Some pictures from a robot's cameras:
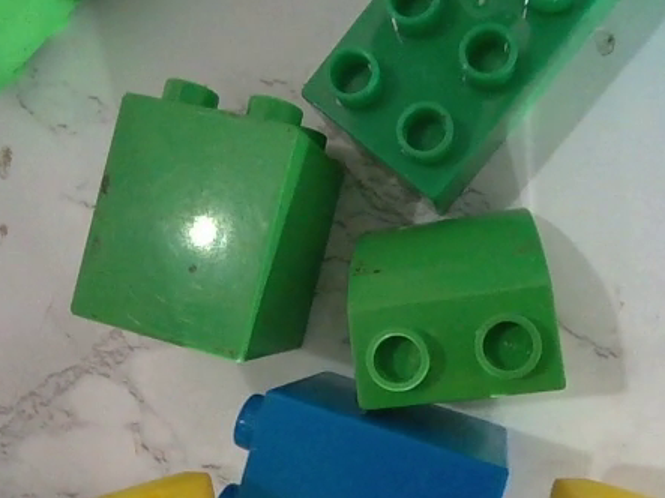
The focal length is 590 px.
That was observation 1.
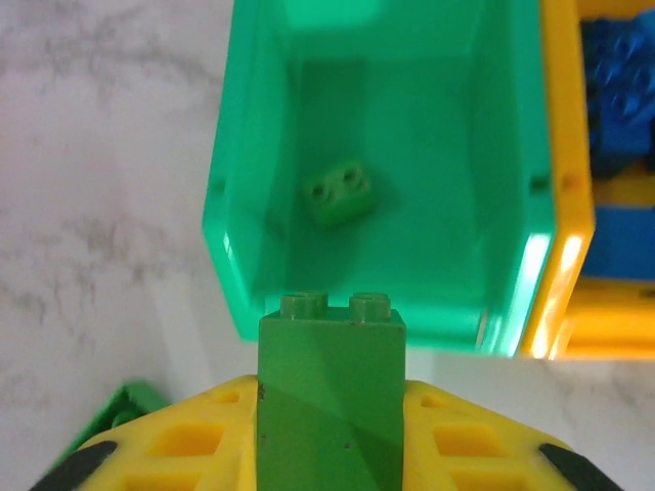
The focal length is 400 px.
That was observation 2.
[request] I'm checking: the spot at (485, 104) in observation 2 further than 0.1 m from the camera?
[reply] Yes.
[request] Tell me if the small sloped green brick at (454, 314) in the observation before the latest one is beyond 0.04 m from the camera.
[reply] Yes.
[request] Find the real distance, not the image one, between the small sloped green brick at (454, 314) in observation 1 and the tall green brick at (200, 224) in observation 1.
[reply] Around 0.042 m.
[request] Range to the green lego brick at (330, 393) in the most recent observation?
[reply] Around 0.081 m.
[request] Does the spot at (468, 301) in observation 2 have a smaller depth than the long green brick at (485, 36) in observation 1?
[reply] No.
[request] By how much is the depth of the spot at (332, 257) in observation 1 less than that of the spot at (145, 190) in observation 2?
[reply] 0.121 m.
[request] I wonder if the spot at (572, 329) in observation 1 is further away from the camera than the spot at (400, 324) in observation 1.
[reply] Yes.
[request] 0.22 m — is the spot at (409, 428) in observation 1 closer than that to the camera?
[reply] Yes.
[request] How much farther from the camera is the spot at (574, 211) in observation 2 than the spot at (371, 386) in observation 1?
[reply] 0.037 m.
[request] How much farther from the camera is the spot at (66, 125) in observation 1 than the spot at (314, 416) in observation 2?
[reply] 0.061 m.
